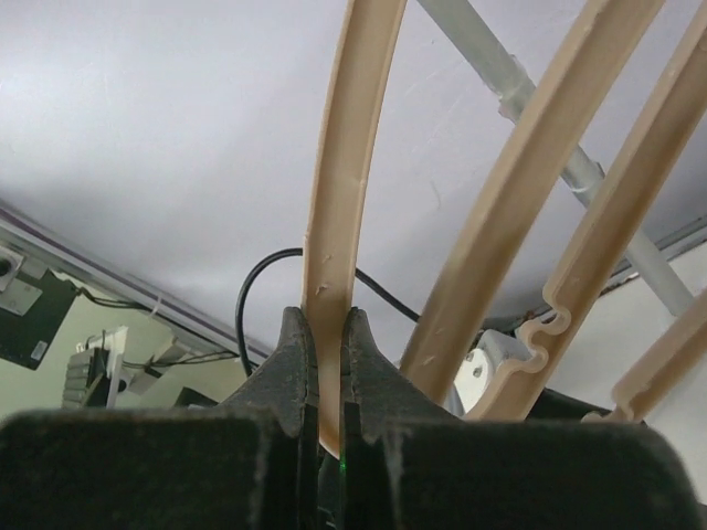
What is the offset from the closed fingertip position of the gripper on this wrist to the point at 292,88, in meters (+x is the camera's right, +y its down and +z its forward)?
(-0.058, -0.201, 0.346)

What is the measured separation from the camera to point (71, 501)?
0.097 feet

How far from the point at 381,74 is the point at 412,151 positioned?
0.431 metres

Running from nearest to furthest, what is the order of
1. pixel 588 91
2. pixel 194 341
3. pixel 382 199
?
pixel 588 91 → pixel 382 199 → pixel 194 341

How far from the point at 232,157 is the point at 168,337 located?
344 mm

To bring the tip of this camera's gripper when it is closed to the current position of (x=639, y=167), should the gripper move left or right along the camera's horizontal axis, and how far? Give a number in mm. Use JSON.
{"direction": "right", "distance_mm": 90}

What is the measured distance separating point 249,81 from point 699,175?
0.516 meters

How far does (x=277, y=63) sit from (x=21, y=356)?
45.4 centimetres

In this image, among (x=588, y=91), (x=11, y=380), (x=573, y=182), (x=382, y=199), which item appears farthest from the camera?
(x=11, y=380)

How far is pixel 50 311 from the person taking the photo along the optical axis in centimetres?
66.3

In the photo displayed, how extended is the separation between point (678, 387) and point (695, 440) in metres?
0.052

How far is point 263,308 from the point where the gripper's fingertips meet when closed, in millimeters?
593

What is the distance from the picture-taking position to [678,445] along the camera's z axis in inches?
17.47

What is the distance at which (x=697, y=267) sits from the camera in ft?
1.700

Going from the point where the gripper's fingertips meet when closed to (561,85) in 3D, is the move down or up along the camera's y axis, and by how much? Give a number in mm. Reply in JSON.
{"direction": "up", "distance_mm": 61}

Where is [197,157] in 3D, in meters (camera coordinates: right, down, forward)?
(-0.184, -0.126, 0.551)

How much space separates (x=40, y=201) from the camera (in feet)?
1.971

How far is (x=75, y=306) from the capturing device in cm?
74.7

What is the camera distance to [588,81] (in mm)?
118

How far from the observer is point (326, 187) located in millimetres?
133

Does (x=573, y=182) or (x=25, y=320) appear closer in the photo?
(x=573, y=182)

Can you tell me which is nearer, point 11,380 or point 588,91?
point 588,91

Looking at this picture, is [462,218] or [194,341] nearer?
[462,218]

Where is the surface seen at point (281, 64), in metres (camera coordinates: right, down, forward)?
(-0.074, -0.203, 0.478)

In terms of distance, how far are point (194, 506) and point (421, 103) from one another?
51.7 cm

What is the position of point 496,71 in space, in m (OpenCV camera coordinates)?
(0.083, -0.113, 0.279)

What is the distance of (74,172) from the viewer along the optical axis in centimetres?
57.0
